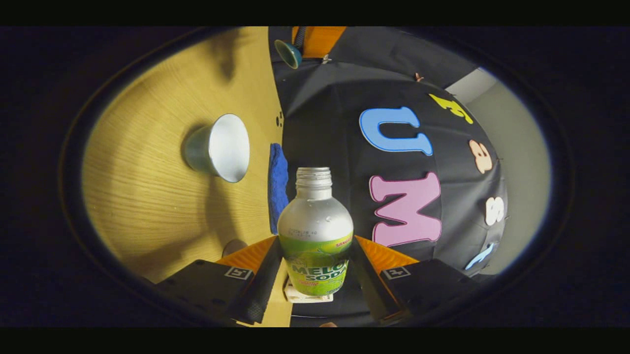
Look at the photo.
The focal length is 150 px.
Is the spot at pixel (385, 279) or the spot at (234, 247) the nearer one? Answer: spot at pixel (385, 279)
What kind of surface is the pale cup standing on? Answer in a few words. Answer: A light wooden surface
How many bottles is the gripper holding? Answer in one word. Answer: One
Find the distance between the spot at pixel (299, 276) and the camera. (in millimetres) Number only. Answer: 115
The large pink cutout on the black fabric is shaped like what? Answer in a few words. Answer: The letter M
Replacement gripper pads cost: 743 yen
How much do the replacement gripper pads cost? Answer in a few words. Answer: 743 yen
